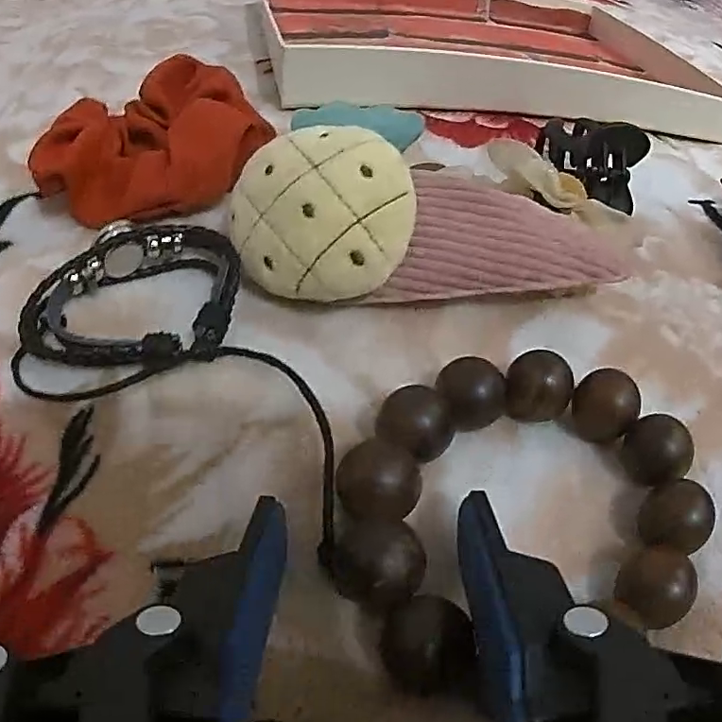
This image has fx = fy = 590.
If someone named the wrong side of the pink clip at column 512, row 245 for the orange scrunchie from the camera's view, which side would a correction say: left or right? Left
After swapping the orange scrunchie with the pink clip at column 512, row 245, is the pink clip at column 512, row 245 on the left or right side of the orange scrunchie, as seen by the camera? Left
